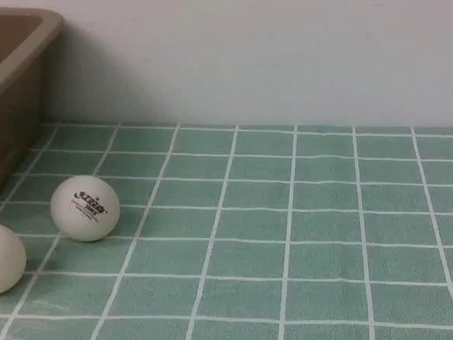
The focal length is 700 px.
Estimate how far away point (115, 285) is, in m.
0.402
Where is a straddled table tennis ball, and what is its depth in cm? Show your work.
Location: (85, 210)
Opposite edges: (50, 208), (119, 208)
Apparent span = 119 - 50 = 69 px
Actual span ≈ 3.9 cm
Depth = focal length · actual span / apparent span = 700 · 3.9 / 69 = 39.6 cm
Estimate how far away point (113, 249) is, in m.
0.432
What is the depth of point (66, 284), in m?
0.401
